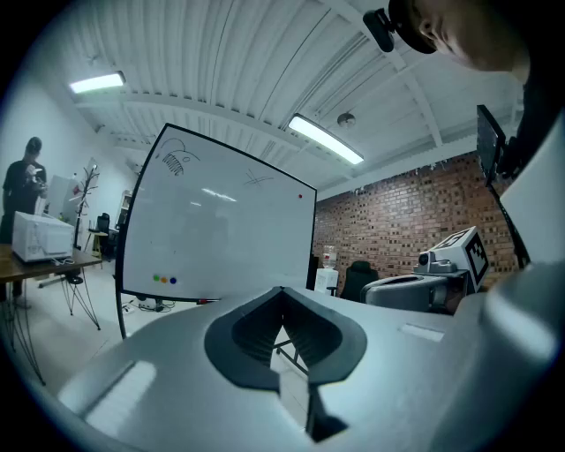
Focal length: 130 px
1. Is the point at [322, 116] more than 980 millimeters from where the picture was taken?
yes
2. Is the point at [227, 239] more than 1100 millimeters from where the picture was taken?
no
3. Is the point at [299, 116] more than 2000 millimeters from where the picture was taken?
no
4. Is the point at [293, 214] more than 700 millimeters from where the picture was taken?
yes
